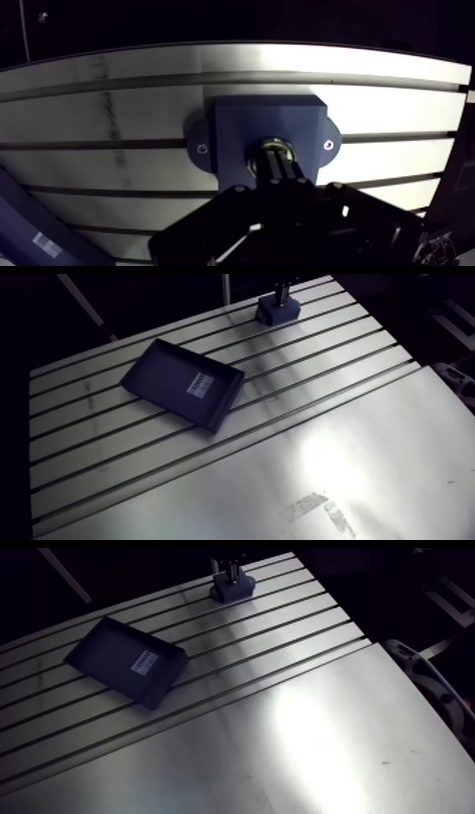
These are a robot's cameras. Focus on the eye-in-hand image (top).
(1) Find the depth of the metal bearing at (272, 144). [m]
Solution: From the lens, the metal bearing at (272, 144) is about 0.176 metres away.
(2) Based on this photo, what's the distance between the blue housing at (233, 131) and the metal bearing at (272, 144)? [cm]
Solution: Taking depth into account, the blue housing at (233, 131) and the metal bearing at (272, 144) are 2.7 centimetres apart.
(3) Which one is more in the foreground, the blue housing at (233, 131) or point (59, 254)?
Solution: Comparing the blue housing at (233, 131) with point (59, 254), the nearer to the camera is the blue housing at (233, 131).
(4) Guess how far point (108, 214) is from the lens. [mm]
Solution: From the lens, point (108, 214) is about 240 millimetres away.
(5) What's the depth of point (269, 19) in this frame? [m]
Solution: In camera coordinates, point (269, 19) has a depth of 0.171 metres.
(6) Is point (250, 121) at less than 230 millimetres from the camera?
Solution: yes
